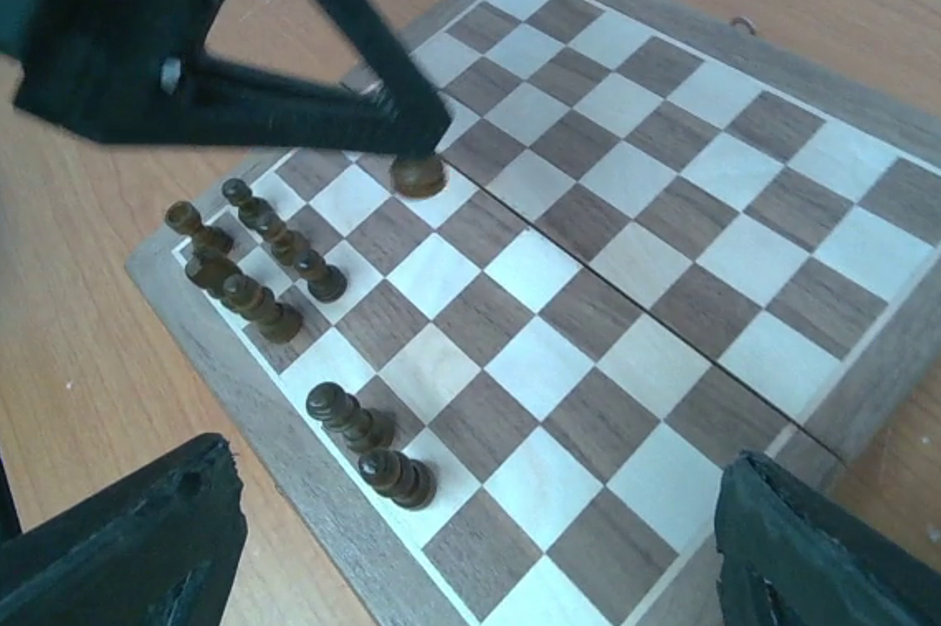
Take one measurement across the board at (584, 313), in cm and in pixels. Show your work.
Real size ≈ 28.5 cm
Edge pixels: (315, 532), (862, 89)
Size in pixels = √((862 − 315)² + (532 − 89)²) = 704 px
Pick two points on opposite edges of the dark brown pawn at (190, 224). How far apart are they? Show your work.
Real size ≈ 3.3 cm
Edge pixels: (169, 207), (227, 253)
Size in pixels = √((227 − 169)² + (253 − 207)²) = 74 px
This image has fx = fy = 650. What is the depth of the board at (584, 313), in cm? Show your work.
Distance from the camera = focal length × real size / size in pixels = 650 × 28.5 / 704 = 26.3 cm
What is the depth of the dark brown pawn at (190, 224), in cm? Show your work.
Distance from the camera = focal length × real size / size in pixels = 650 × 3.3 / 74 = 29.0 cm
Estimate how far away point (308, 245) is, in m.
0.294
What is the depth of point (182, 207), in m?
0.282
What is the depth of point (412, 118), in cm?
16.3
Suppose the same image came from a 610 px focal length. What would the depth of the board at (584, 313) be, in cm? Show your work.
Distance from the camera = focal length × real size / size in pixels = 610 × 28.5 / 704 = 24.7 cm
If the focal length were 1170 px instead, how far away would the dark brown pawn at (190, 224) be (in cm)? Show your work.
Distance from the camera = focal length × real size / size in pixels = 1170 × 3.3 / 74 = 52.2 cm
